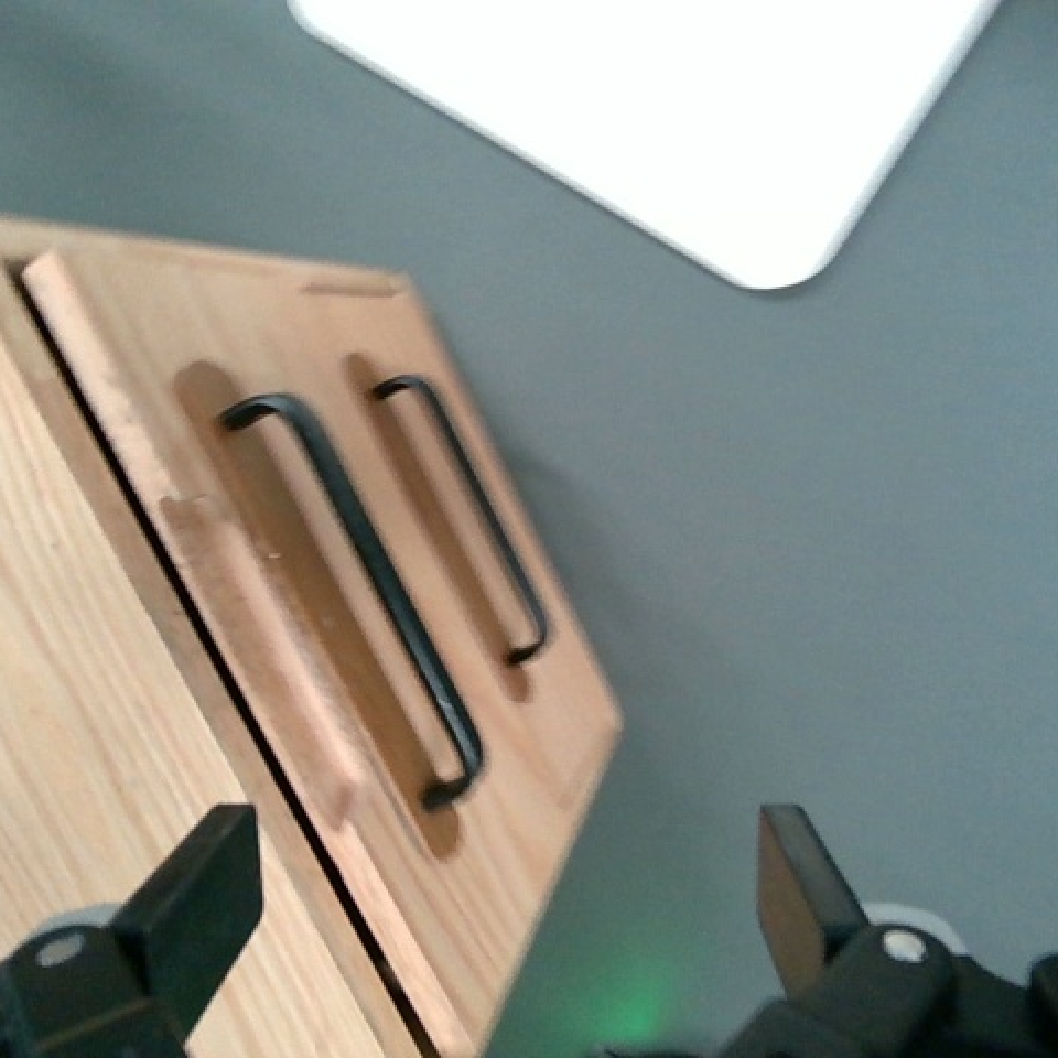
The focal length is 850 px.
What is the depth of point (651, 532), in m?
0.56
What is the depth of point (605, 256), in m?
0.53
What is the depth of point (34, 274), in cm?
26.8
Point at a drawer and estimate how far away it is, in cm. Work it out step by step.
Position in the image: (349, 541)
Edge pixels: (200, 254), (541, 906)
Apparent size = √((541 - 200)² + (906 - 254)²) = 736 px
Real size ≈ 31.7 cm
Depth = focal length · real size / apparent size = 850 · 31.7 / 736 = 36.6 cm
